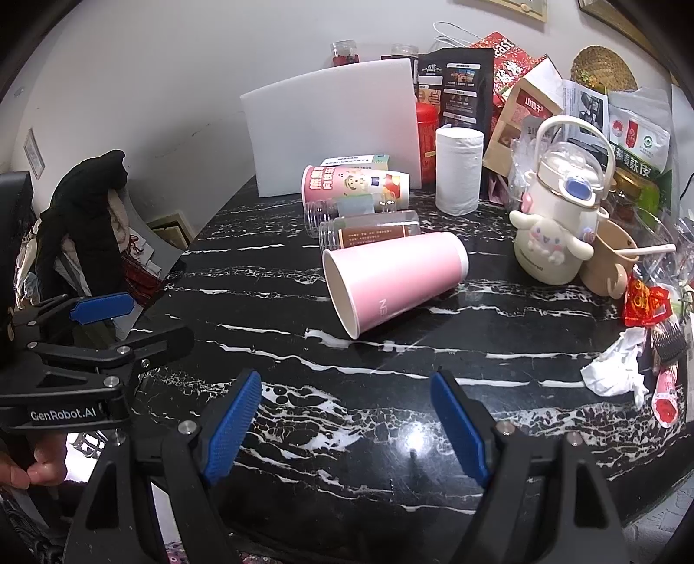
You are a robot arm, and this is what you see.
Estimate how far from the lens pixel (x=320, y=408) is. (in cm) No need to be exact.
It's roughly 23 cm from the lens.
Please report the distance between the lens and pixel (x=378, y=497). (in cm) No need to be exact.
The depth is 17 cm.
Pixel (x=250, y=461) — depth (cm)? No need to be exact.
That's 20 cm.
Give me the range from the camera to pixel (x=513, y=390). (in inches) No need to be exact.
I'd say 8 in.
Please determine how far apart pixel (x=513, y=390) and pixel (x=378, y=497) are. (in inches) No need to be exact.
Somewhere around 6 in.
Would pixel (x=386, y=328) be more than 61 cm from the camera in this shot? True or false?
False
